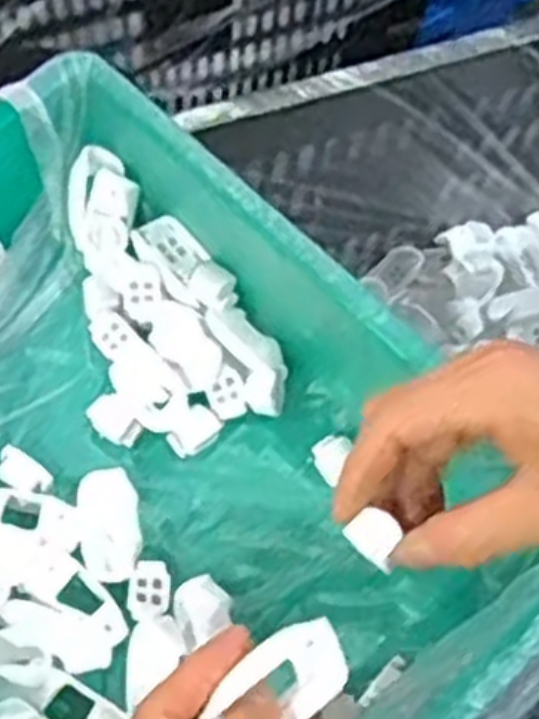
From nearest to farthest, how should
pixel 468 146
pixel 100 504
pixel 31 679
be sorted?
1. pixel 31 679
2. pixel 100 504
3. pixel 468 146

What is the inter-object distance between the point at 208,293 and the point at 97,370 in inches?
2.62

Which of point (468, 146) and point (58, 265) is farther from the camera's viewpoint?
point (468, 146)

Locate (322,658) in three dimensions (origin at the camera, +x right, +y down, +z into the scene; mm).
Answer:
(18, 101, 356)

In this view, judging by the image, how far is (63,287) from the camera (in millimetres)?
545

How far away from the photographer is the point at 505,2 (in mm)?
1348

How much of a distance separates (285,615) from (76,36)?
2.124 feet

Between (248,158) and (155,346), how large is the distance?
17.6 centimetres

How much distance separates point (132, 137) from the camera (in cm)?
51.7

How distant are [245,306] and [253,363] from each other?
33 millimetres

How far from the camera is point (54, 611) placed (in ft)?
1.484

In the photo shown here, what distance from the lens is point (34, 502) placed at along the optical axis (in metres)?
0.480

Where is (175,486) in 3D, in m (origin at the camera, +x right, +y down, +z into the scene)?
(-0.045, 0.061, 0.505)

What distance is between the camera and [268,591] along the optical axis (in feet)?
1.597

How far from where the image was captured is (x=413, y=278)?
2.686 feet

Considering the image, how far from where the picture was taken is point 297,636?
360mm

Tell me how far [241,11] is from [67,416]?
0.604 meters

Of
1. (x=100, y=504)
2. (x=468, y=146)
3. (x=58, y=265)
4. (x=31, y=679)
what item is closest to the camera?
(x=31, y=679)

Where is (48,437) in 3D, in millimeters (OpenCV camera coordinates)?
(-109, 39, 510)

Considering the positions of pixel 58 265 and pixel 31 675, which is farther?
pixel 58 265

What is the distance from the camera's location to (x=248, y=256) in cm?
50.8

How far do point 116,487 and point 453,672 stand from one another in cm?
17.3
